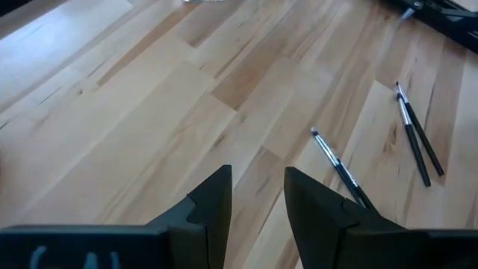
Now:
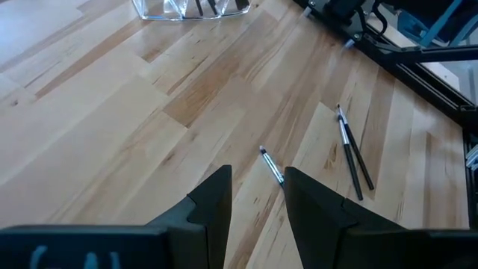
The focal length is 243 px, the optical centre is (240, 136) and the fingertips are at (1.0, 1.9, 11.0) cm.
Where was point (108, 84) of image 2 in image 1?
[159, 70]
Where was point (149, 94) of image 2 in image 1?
[197, 78]
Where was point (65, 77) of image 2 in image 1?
[121, 65]
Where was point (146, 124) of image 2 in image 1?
[196, 108]
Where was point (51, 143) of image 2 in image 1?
[112, 128]
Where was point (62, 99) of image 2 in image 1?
[119, 86]
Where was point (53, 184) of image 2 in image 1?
[115, 166]
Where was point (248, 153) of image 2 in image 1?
[299, 135]
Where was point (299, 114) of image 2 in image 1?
[353, 94]
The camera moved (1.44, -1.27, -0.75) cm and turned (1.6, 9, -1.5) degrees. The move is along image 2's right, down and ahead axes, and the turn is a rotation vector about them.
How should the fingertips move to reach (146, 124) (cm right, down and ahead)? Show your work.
Match in image 1: (196, 108)
Lens distortion: small
Without the rotation = (196, 108) rotated by (-1.6, -9, 1.5) degrees = (156, 112)
Disparity in y = 112 − 124 = -12 px
Pixels from centre = 112 − 136 = -24 px
Depth = (focal length × move down − pixels from centre × move ahead) ÷ disparity = (243 × (-1.27) − (-24) × (-0.75)) ÷ (-12) = (-308.61 − 18) ÷ (-12) = -326.61 ÷ (-12) = 27.2 cm
Right of the camera = (x − centre x) × depth ÷ focal length = (146 − 240) × 27.2 ÷ 243 = -10.5 cm
Down from the camera = (y − centre y) × depth ÷ focal length = (124 − 136) × 27.2 ÷ 243 = -1.3 cm
From the fingertips = (right, down, depth) − fingertips = (-10.5, -1.3, 27.2) − (1.0, 1.9, 11.0) = (-11.5, -3.2, 16.2) cm
Would the fingertips close on that exact spot? no
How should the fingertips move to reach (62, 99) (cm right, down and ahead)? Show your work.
Match in image 1: (119, 86)
Lens distortion: small
Without the rotation = (119, 86) rotated by (-1.6, -9, 1.5) degrees = (69, 85)
Disparity in y = 85 − 99 = -14 px
Pixels from centre = 85 − 136 = -51 px
Depth = (focal length × move down − pixels from centre × move ahead) ÷ disparity = (243 × (-1.27) − (-51) × (-0.75)) ÷ (-14) = (-308.61 − 38.25) ÷ (-14) = -346.86 ÷ (-14) = 24.8 cm
Right of the camera ≈ -18.5 cm
Down from the camera ≈ -3.9 cm
From the fingertips = (right, down, depth) − fingertips = (-18.5, -3.9, 24.8) − (1.0, 1.9, 11.0) = (-19.5, -5.8, 13.8) cm
Would the fingertips close on that exact spot? no
